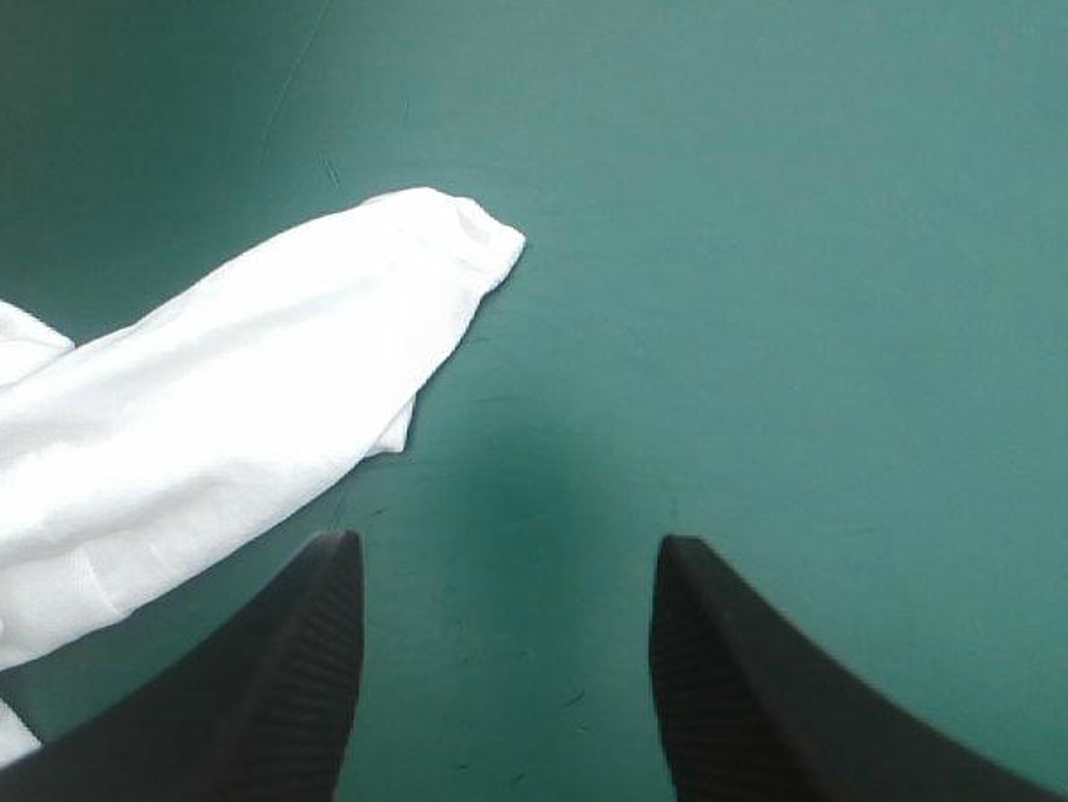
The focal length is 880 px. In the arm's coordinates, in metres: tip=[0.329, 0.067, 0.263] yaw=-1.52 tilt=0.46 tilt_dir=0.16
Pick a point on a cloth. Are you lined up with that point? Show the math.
Cloth: pixel (102, 468)
Where the gripper would land: (527, 509)
Gap right in the picture: about -0.144 m
Gap up in the picture: about 0.012 m
Picture right, in the arm's axes = (cos(yaw), sin(yaw)) = (cos(-1.52), sin(-1.52)) = (0.051, -0.999)
Picture up, in the arm's axes = (-sin(yaw), cos(yaw)) = (0.999, 0.051)
Move = gap right * picture right + gap up * picture up = -0.144 * (0.051, -0.999) + 0.012 * (0.999, 0.051) = (0.005, 0.144) m
New position = tip + move = (0.329, 0.067) + (0.005, 0.144) = (0.334, 0.211) m
Distance to move = sqrt(0.005^2 + 0.144^2) = 0.144 m
Lined up (within 0.02 m)? 0.144 >= 0.02, so no
